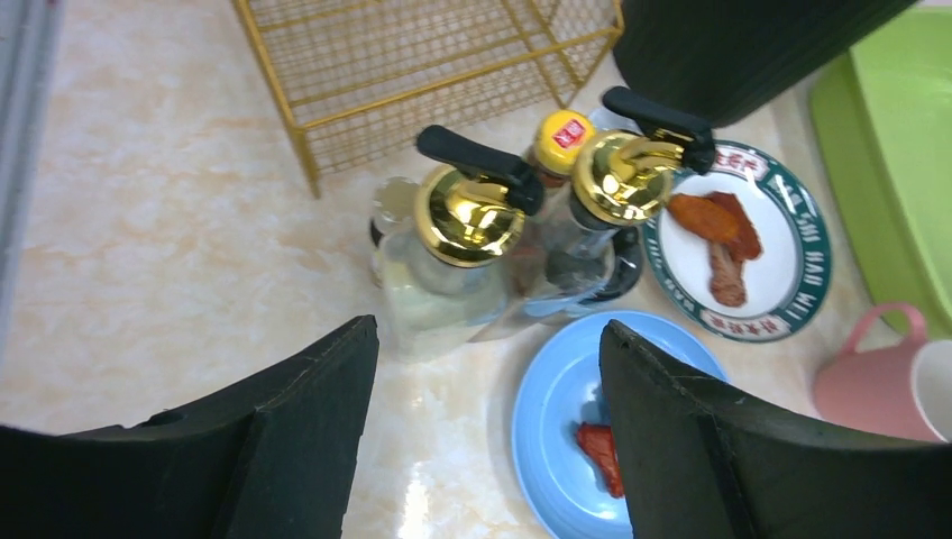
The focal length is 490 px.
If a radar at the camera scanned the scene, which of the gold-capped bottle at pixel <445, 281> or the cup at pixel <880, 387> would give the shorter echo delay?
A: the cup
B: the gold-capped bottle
B

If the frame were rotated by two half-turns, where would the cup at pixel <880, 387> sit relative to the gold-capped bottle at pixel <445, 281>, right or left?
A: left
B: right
B

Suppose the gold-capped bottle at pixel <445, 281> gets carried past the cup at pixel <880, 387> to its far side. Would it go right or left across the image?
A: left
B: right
B

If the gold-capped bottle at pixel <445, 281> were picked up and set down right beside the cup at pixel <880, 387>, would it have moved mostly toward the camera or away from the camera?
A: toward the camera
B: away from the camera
B

